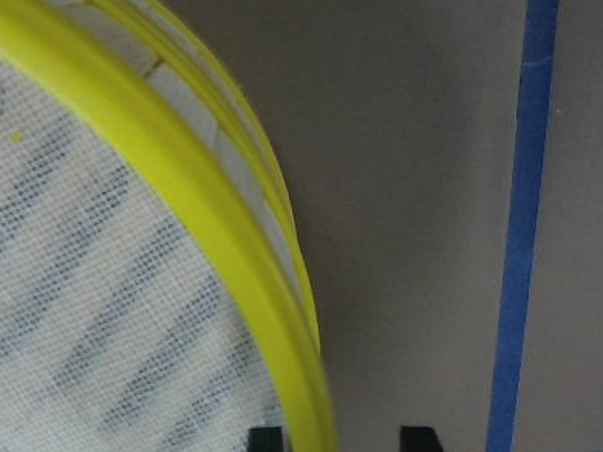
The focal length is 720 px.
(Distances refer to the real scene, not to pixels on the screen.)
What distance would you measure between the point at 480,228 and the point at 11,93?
0.534ft

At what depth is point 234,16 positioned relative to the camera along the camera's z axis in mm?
213

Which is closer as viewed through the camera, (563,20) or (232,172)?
(232,172)

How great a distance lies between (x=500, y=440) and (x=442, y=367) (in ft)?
0.132

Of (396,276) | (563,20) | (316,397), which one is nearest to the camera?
(316,397)

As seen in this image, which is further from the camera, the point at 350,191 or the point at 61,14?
the point at 350,191

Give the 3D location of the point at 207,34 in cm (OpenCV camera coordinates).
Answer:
(-2.8, -5.7, 21.4)

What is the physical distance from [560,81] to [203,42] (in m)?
0.113

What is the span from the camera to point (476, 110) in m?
0.230

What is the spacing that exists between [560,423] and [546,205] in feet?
0.289

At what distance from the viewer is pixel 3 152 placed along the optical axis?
0.442ft

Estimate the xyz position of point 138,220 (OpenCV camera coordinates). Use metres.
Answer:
(-0.032, -0.001, 0.141)

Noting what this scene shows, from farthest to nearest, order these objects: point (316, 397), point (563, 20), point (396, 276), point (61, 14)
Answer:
point (396, 276), point (563, 20), point (316, 397), point (61, 14)

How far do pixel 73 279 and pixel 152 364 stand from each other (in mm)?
25

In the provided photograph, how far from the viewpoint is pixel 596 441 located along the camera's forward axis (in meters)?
0.278

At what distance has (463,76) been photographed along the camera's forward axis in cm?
22.6

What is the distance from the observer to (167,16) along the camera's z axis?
19.4 cm

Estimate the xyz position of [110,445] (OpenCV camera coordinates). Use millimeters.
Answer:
(-42, 48, 159)

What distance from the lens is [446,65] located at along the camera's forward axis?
0.225 m

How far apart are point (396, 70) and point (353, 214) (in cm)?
4.8

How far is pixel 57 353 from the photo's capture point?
0.496 feet

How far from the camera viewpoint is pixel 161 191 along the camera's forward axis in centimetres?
10.8

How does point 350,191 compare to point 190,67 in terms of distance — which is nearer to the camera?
point 190,67
